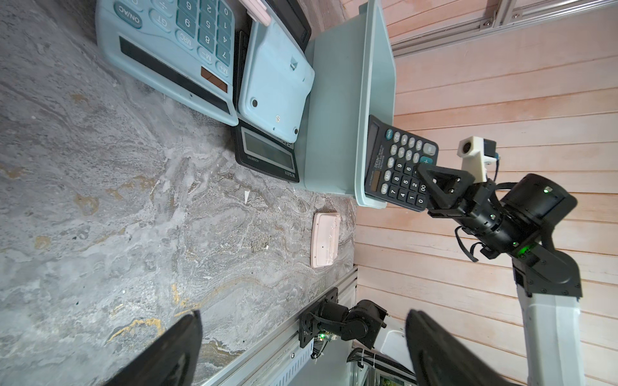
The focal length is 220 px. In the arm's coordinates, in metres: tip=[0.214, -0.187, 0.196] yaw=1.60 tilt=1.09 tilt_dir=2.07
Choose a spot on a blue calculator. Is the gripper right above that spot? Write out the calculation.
Blue calculator: pixel (166, 41)
Where the gripper would land: (123, 254)
Offset right in the image ≈ 0.026 m
Offset up in the image ≈ 0.172 m
Image right, in the arm's axes = (cos(yaw), sin(yaw)) = (cos(1.60), sin(1.60)) = (-0.029, 1.000)
Image up, in the arm's axes = (-sin(yaw), cos(yaw)) = (-1.000, -0.029)
Move = offset right × image right + offset up × image up = 0.026 × (-0.029, 1.000) + 0.172 × (-1.000, -0.029) = (-0.173, 0.021) m
Target = tip + move = (0.214, -0.187) + (-0.173, 0.021) = (0.041, -0.166) m
Length of the move = √((-0.173)² + 0.021²) = 0.174 m
Lined up (within 0.02 m)? 0.174 ≥ 0.02, so no
